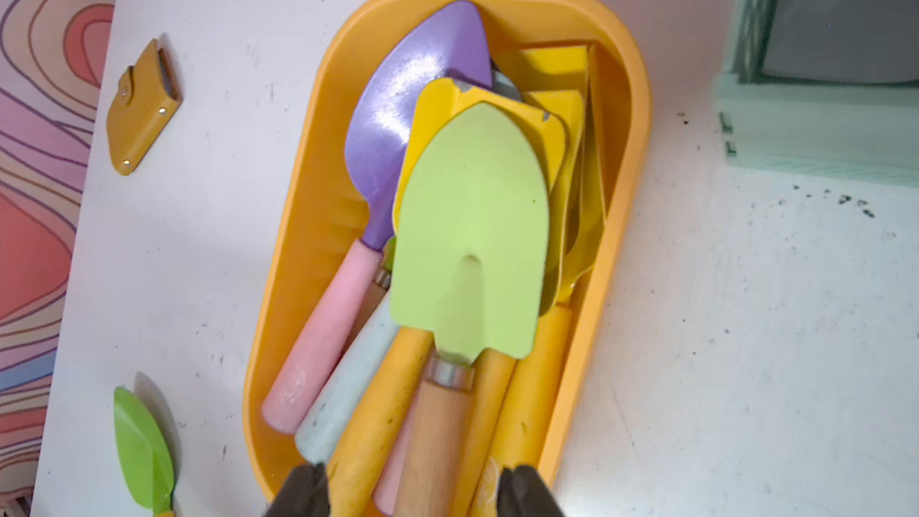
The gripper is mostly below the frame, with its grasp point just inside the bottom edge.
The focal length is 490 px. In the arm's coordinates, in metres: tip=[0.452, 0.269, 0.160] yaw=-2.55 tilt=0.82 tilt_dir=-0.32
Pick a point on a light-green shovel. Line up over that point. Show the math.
Light-green shovel: at (471, 234)
Spot straight below the gripper: (582, 402)
Offset right in the picture ≈ -0.043 m
Offset up in the picture ≈ 0.060 m
Picture right, in the arm's axes = (cos(yaw), sin(yaw)) = (cos(-2.55), sin(-2.55)) = (-0.830, -0.558)
Picture up, in the arm's axes = (-sin(yaw), cos(yaw)) = (0.558, -0.830)
Move = offset right × picture right + offset up × picture up = -0.043 × (-0.830, -0.558) + 0.060 × (0.558, -0.830) = (0.069, -0.026) m
Goal = tip + move = (0.452, 0.269) + (0.069, -0.026) = (0.521, 0.243) m
Distance to move = √(0.069² + (-0.026)²) = 0.074 m
Lined up already (within 0.02 m)? 0.074 ≥ 0.02, so no
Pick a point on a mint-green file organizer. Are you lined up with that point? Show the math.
Mint-green file organizer: at (843, 135)
Spot straight below the gripper: (582, 402)
Offset right in the picture ≈ 0.081 m
Offset up in the picture ≈ 0.078 m
Picture right, in the arm's axes = (cos(yaw), sin(yaw)) = (cos(-2.55), sin(-2.55)) = (-0.830, -0.558)
Picture up, in the arm's axes = (-sin(yaw), cos(yaw)) = (0.558, -0.830)
Move = offset right × picture right + offset up × picture up = 0.081 × (-0.830, -0.558) + 0.078 × (0.558, -0.830) = (-0.024, -0.110) m
Goal = tip + move = (0.452, 0.269) + (-0.024, -0.110) = (0.428, 0.159) m
Distance to move = √((-0.024)² + (-0.110)²) = 0.113 m
Lined up (within 0.02 m)? 0.113 ≥ 0.02, so no
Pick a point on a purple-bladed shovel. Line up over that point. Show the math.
Purple-bladed shovel: at (418, 83)
Spot straight below the gripper: (582, 402)
Offset right in the picture ≈ -0.066 m
Offset up in the picture ≈ 0.128 m
Picture right, in the arm's axes = (cos(yaw), sin(yaw)) = (cos(-2.55), sin(-2.55)) = (-0.830, -0.558)
Picture up, in the arm's axes = (-sin(yaw), cos(yaw)) = (0.558, -0.830)
Move = offset right × picture right + offset up × picture up = -0.066 × (-0.830, -0.558) + 0.128 × (0.558, -0.830) = (0.126, -0.069) m
Goal = tip + move = (0.452, 0.269) + (0.126, -0.069) = (0.578, 0.200) m
Distance to move = √(0.126² + (-0.069)²) = 0.144 m
Lined up already (within 0.02 m)? 0.144 ≥ 0.02, so no
